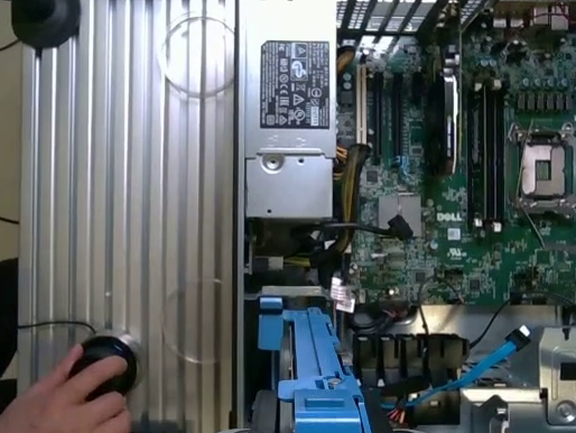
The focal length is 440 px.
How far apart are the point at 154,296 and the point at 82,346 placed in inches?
3.42

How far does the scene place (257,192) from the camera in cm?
32.1

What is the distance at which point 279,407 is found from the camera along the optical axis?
127 millimetres

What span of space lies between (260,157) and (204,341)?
251 mm

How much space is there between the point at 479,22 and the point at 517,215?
0.685 ft

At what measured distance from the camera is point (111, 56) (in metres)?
0.499

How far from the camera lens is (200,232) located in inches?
19.22

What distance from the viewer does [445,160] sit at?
406 mm

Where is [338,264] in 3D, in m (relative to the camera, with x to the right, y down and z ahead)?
(0.048, 0.045, 0.417)

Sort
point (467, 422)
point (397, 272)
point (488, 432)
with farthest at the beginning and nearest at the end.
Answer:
point (397, 272), point (467, 422), point (488, 432)

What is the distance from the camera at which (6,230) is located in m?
1.323

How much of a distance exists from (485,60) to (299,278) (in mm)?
302

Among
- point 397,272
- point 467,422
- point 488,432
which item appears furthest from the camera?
point 397,272

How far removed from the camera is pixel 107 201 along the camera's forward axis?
1.607 feet

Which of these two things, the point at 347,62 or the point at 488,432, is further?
the point at 347,62

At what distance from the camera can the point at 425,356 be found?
391 millimetres

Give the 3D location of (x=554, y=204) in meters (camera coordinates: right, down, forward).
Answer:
(0.282, -0.012, 0.468)

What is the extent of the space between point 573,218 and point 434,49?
0.234 meters

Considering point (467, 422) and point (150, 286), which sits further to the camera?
point (150, 286)

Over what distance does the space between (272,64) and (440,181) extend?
0.241 meters

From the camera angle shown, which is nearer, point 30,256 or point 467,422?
point 467,422

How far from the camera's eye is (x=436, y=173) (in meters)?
0.428

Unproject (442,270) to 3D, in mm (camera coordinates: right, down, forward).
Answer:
(164, 58, 468)
